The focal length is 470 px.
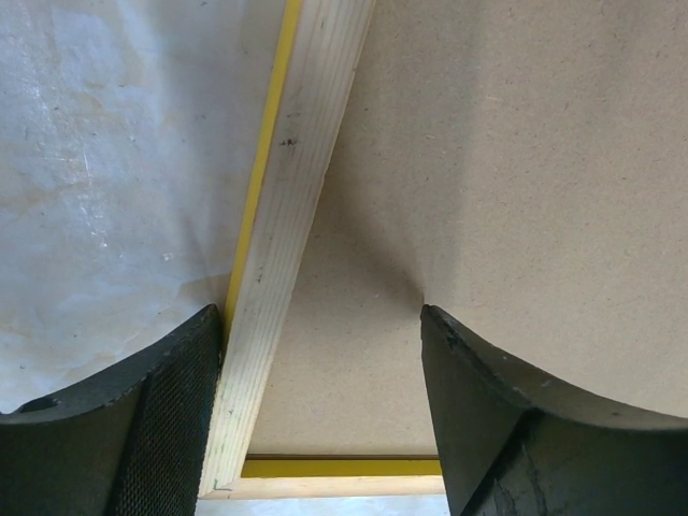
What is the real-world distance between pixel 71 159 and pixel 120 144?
0.013 meters

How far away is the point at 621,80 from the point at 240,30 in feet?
0.345

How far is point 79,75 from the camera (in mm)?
105

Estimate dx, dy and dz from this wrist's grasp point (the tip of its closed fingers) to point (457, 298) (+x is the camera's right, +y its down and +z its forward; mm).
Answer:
(46, -5, 15)

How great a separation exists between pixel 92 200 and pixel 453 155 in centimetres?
10.1

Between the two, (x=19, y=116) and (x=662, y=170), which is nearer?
(x=19, y=116)

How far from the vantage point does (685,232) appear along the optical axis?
0.544 ft

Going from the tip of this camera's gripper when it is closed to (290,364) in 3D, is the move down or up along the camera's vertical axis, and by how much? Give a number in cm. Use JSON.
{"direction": "down", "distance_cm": 1.9}

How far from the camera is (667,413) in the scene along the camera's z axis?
0.737ft

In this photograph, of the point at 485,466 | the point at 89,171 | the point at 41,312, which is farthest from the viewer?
the point at 41,312

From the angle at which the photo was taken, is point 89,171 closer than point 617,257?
Yes

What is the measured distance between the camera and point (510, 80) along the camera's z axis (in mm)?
126

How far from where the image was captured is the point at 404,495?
0.701 feet

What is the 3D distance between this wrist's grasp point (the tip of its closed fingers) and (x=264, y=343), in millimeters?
21

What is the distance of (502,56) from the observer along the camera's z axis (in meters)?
0.122

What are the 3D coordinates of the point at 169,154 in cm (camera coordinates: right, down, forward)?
(-4.6, -2.7, 11.9)

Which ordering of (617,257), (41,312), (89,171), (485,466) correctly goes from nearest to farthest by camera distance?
(485,466), (89,171), (41,312), (617,257)

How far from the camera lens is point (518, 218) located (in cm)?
15.1

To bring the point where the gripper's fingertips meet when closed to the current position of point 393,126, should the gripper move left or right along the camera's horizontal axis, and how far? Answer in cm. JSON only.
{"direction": "right", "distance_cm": 2.0}

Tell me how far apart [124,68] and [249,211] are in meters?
0.047

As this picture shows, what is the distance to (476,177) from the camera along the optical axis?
141 mm

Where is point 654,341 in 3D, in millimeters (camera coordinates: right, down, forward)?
(127, 34, 195)

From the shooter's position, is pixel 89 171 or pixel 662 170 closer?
pixel 89 171

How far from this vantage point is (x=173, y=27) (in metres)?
0.103

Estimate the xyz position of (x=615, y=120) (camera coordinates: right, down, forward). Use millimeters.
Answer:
(79, -40, 139)

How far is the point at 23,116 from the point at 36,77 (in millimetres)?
10

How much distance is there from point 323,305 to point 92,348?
0.077 meters
